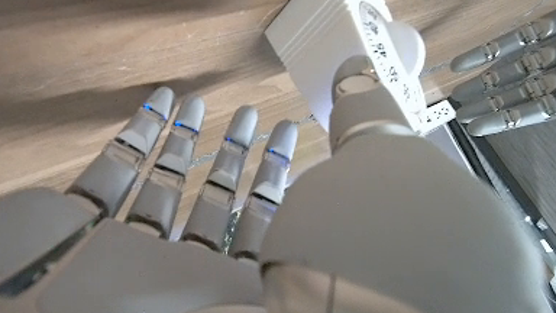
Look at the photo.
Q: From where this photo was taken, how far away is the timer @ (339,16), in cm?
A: It's roughly 16.5 centimetres from the lens.
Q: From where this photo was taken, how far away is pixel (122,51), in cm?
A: It's roughly 13.7 centimetres from the lens.
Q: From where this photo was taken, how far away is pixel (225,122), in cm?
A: It's roughly 26.8 centimetres from the lens.
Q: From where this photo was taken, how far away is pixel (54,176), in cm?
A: It's roughly 18.5 centimetres from the lens.
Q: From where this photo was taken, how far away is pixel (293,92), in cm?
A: It's roughly 29.5 centimetres from the lens.
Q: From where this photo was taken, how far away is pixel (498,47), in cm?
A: It's roughly 31.6 centimetres from the lens.
